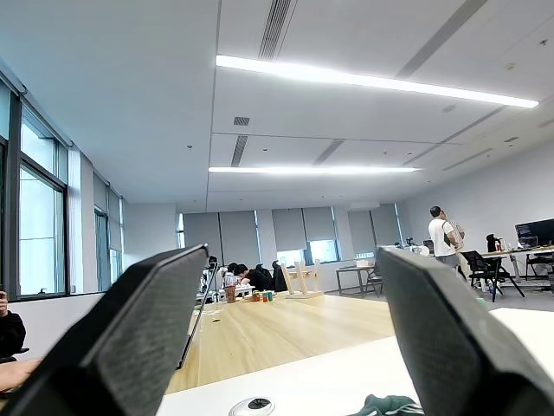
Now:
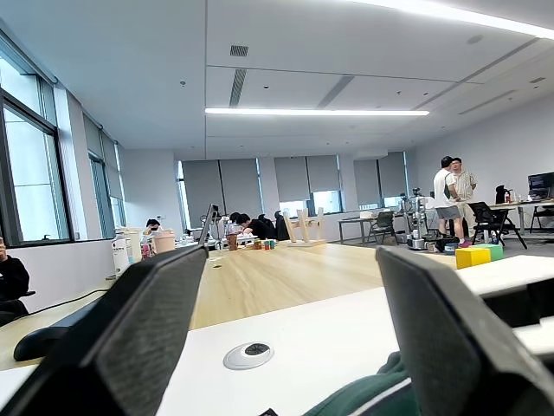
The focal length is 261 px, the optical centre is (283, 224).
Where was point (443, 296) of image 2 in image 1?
on the gripper
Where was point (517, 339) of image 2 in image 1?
on the gripper
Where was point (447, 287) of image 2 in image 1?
on the gripper
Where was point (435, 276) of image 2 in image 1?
on the gripper
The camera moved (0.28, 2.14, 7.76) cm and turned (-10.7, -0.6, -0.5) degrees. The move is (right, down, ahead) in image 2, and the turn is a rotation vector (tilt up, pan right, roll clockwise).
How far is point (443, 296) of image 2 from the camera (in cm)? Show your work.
In image 1: it moves with the camera, so can't triangulate
Depth: about 6.3 cm
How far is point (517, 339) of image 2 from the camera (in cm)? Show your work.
In image 1: it moves with the camera, so can't triangulate
Depth: about 5.4 cm
